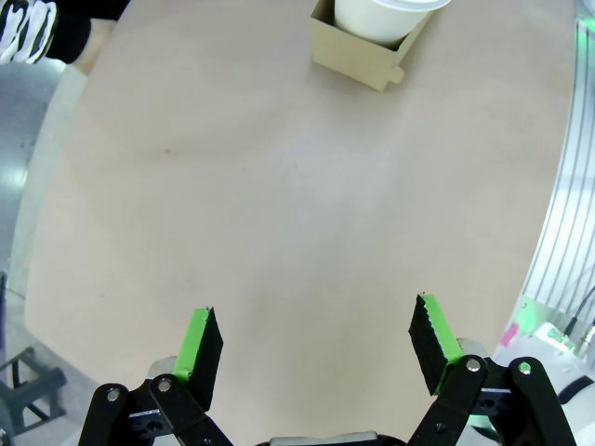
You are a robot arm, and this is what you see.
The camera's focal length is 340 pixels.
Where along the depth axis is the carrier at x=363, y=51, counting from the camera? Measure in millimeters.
264 millimeters.
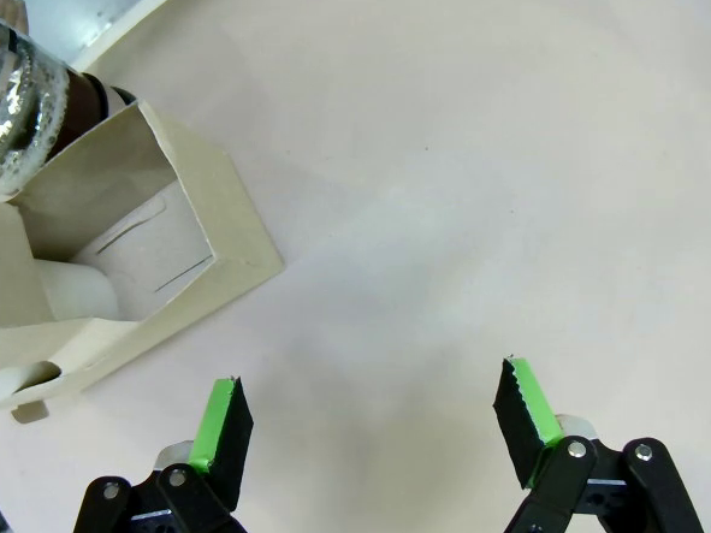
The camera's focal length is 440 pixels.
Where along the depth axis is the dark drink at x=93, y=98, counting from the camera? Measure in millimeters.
207 millimeters.
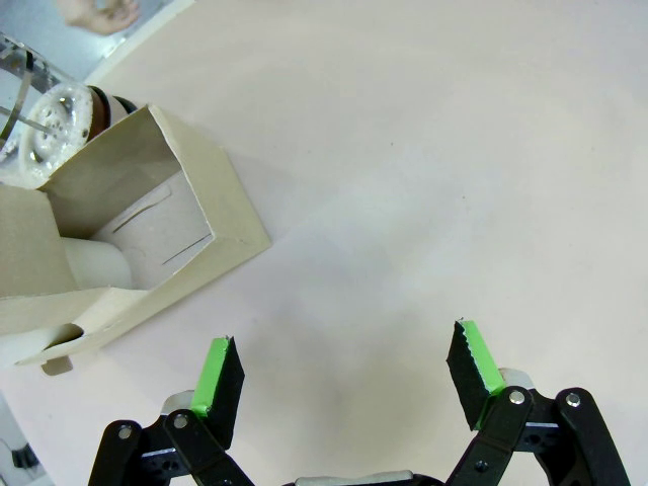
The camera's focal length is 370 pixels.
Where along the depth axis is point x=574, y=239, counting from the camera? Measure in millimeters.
219 millimeters.
